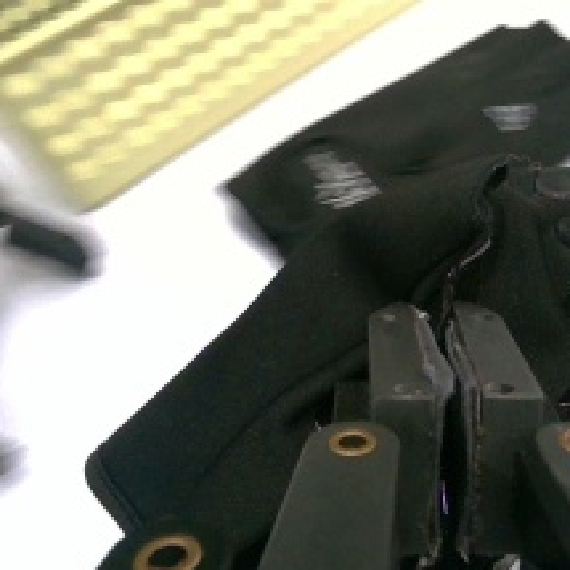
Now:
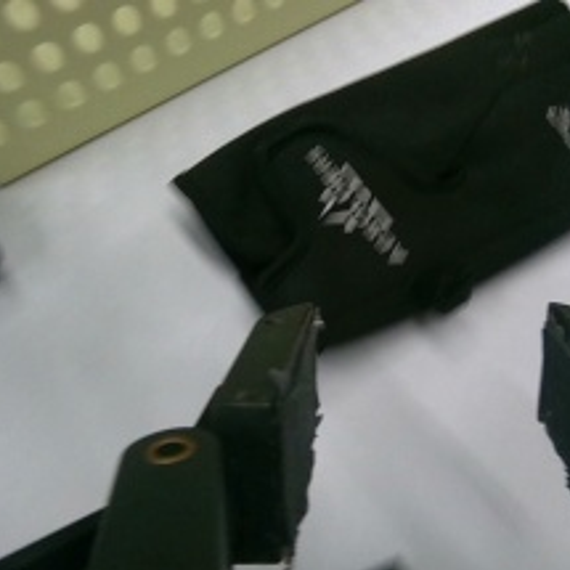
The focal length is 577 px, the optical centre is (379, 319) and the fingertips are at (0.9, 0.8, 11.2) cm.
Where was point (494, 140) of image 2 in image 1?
[451, 134]
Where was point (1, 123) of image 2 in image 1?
[90, 160]
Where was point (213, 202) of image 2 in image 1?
[251, 199]
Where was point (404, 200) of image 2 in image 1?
[385, 182]
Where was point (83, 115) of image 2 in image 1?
[149, 149]
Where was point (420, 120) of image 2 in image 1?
[398, 126]
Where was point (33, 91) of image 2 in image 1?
[113, 136]
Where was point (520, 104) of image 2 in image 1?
[472, 107]
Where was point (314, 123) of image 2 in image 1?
[319, 137]
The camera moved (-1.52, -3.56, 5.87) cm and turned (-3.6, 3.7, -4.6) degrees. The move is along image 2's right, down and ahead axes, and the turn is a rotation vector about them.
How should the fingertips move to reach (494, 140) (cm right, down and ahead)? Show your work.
Match in image 1: (451, 134)
Lens distortion: small
With the camera's turn undone = (451, 134) rotated by (3.6, -3.7, 4.6) degrees = (431, 100)
Parallax in x = 431 - 494 = -63 px
Pixels from centre = 431 - 379 = 52 px
Depth = (focal length · move right - pixels from centre · move ahead) / parallax = (577 · (-1.52) - 52 · 5.87) / (-63) = (-877.04 - 305.24) / (-63) = -1182.28 / (-63) = 18.8 cm
Right of the camera = (x - centre x) · depth / focal length = (494 - 379) · 18.8 / 577 = 3.7 cm
Down from the camera = (y - centre y) · depth / focal length = (140 - 319) · 18.8 / 577 = -5.8 cm
From the fingertips = (right, down, depth) - fingertips = (3.7, -5.8, 18.8) - (0.9, 0.8, 11.2) = (2.8, -6.6, 7.6) cm
Between the fingers? no
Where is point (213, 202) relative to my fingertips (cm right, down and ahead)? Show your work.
Match in image 1: (251, 199)
Lens distortion: small
With the camera's turn undone = (251, 199) rotated by (3.6, -3.7, 4.6) degrees = (221, 147)
Parallax in y = 147 - 202 = -55 px
Pixels from centre = 147 - 319 = -172 px
Depth = (focal length · move down - pixels from centre · move ahead) / parallax = (577 · (-3.56) - (-172) · 5.87) / (-55) = (-2054.12 - (-1009.64)) / (-55) = -1044.48 / (-55) = 19.0 cm
Right of the camera = (x - centre x) · depth / focal length = (213 - 379) · 19.0 / 577 = -5.5 cm
Down from the camera = (y - centre y) · depth / focal length = (202 - 319) · 19.0 / 577 = -3.9 cm
From the fingertips = (right, down, depth) - fingertips = (-5.5, -3.9, 19.0) - (0.9, 0.8, 11.2) = (-6.4, -4.7, 7.8) cm
Between the fingers? no
